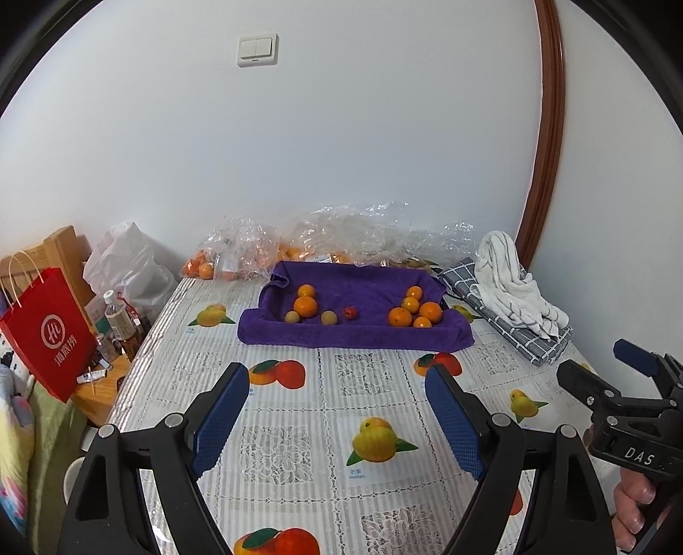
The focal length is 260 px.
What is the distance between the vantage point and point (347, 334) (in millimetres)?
393

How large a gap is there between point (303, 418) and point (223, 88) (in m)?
0.68

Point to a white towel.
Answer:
(512,286)

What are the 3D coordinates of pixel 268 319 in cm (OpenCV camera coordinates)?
(-10.9, 3.7, 39.4)

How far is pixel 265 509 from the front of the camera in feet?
0.63

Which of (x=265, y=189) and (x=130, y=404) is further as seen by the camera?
(x=265, y=189)

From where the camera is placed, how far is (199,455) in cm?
6.2

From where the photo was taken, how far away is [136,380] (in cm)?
29.2

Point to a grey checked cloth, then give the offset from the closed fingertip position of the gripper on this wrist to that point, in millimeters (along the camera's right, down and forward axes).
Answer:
(529, 342), offset (359, 52, 264)

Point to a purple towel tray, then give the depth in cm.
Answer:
(367, 337), 39.7 cm

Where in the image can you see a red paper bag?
[47,333]

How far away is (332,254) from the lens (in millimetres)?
587

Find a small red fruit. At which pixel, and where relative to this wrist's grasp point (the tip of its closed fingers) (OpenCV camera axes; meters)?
(350, 313), offset (0.019, -0.006, 0.319)

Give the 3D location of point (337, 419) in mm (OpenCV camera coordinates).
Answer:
(-1, 151, 297)

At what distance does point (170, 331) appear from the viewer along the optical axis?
1.274 feet

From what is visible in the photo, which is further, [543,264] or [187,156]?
[543,264]

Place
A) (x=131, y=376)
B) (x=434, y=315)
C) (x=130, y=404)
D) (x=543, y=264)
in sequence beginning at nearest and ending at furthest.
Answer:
(x=130, y=404) < (x=131, y=376) < (x=434, y=315) < (x=543, y=264)

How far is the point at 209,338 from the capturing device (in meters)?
0.39

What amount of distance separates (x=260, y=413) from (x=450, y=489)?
0.24 m

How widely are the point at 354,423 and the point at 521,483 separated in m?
0.24

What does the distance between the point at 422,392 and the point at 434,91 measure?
0.65 m

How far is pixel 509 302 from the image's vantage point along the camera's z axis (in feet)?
1.49
